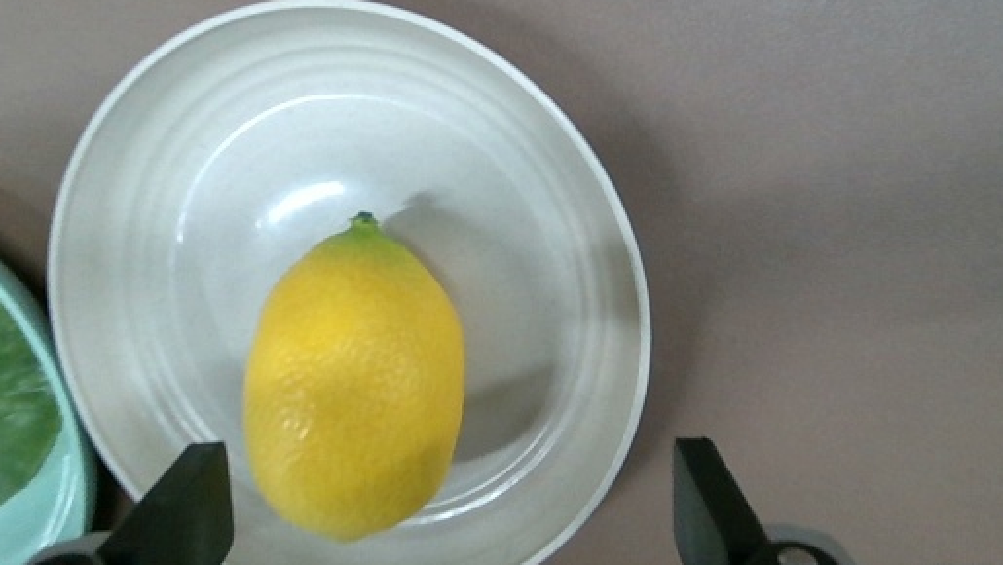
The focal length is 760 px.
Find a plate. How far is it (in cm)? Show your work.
Position in the image: (289, 115)
Edge pixels: (106, 98), (593, 508)
Apparent span = sqrt((593 - 106)^2 + (508 - 98)^2) = 637 px
True span ≈ 19.8 cm
Distance = focal length * true span / apparent span = 760 * 19.8 / 637 = 23.6 cm
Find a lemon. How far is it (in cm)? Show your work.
Position in the image: (353, 386)
Edge pixels: (353, 219), (353, 538)
Apparent span = 538 - 219 = 319 px
True span ≈ 8.9 cm
Distance = focal length * true span / apparent span = 760 * 8.9 / 319 = 21.2 cm
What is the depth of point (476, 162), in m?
0.23
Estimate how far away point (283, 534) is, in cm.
25.6
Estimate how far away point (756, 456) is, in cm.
24.2
